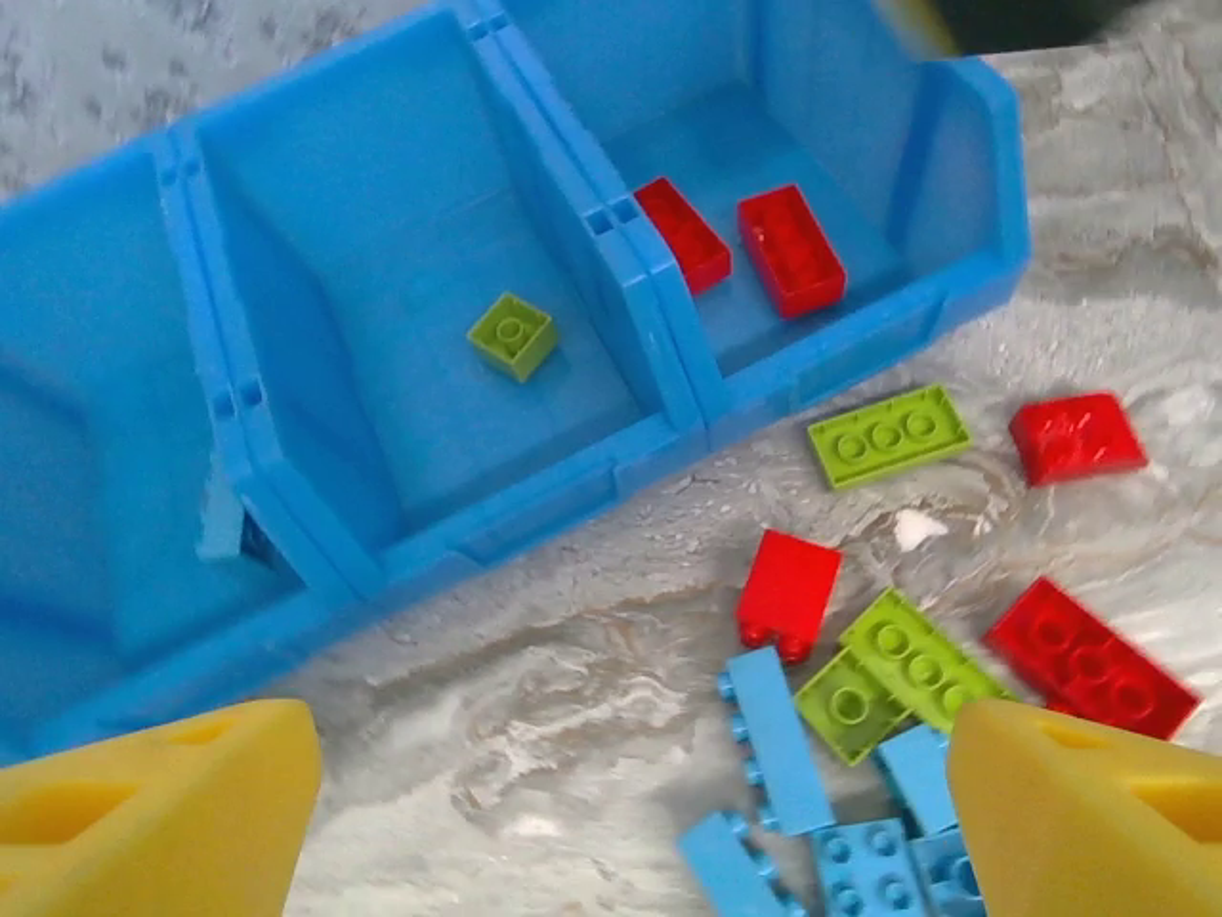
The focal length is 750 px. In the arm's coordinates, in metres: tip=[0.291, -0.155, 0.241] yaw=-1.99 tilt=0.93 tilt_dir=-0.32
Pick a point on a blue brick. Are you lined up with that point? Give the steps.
Blue brick: pixel (867, 877)
Going straight down, the gripper lands at: (707, 811)
Error right in the picture ≈ 0.055 m
Error up in the picture ≈ -0.022 m
Picture right, in the arm's axes = (cos(yaw), sin(yaw)) = (cos(-1.99), sin(-1.99)) = (-0.407, -0.913)
Picture up, in the arm's axes = (-sin(yaw), cos(yaw)) = (0.913, -0.407)
Move = error right · picture right + error up · picture up = 0.055 · (-0.407, -0.913) + (-0.022) · (0.913, -0.407) = (-0.042, -0.041) m
Goal = tip + move = (0.291, -0.155) + (-0.042, -0.041) = (0.249, -0.196) m
Length of the move = √((-0.042)² + (-0.041)²) = 0.059 m
Lined up (within 0.02 m)? 0.059 ≥ 0.02, so no
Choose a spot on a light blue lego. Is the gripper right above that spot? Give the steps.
Light blue lego: pixel (753, 682)
Going straight down, the gripper lands at: (707, 811)
Error right in the picture ≈ 0.020 m
Error up in the picture ≈ 0.043 m
Picture right, in the arm's axes = (cos(yaw), sin(yaw)) = (cos(-1.99), sin(-1.99)) = (-0.407, -0.913)
Picture up, in the arm's axes = (-sin(yaw), cos(yaw)) = (0.913, -0.407)
Move = error right · picture right + error up · picture up = 0.020 · (-0.407, -0.913) + 0.043 · (0.913, -0.407) = (0.031, -0.036) m
Goal = tip + move = (0.291, -0.155) + (0.031, -0.036) = (0.322, -0.191) m
Length of the move = √(0.031² + (-0.036)²) = 0.048 m
Lined up (within 0.02 m)? 0.048 ≥ 0.02, so no
